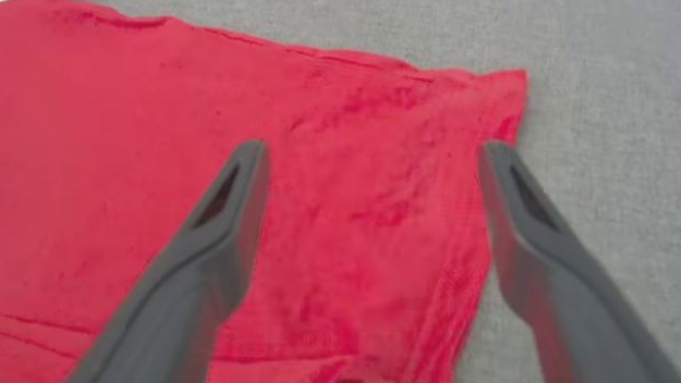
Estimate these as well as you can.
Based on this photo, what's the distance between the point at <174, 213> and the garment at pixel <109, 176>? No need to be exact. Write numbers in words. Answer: four centimetres
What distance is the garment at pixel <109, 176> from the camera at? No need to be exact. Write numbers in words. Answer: twenty-five centimetres
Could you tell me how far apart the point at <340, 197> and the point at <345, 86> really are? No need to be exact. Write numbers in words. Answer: six centimetres
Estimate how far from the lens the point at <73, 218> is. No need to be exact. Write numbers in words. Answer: twenty-four centimetres
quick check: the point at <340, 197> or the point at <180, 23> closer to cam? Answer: the point at <340, 197>
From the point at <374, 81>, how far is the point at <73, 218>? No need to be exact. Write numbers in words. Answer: fifteen centimetres
